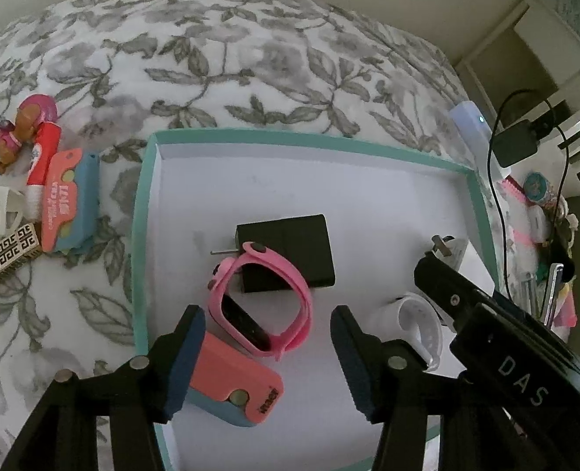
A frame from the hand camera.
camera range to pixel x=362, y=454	0.153 meters.
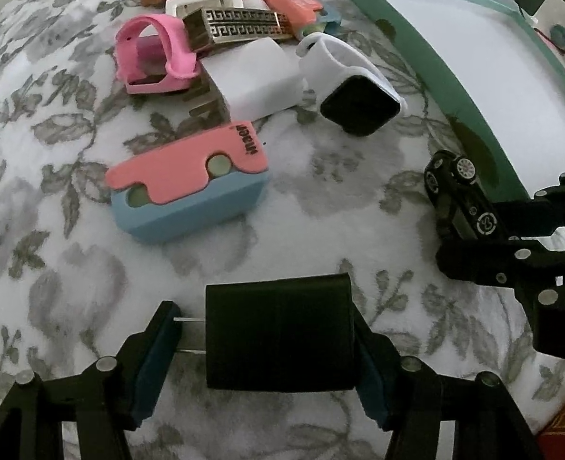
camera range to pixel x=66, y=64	0.155 meters.
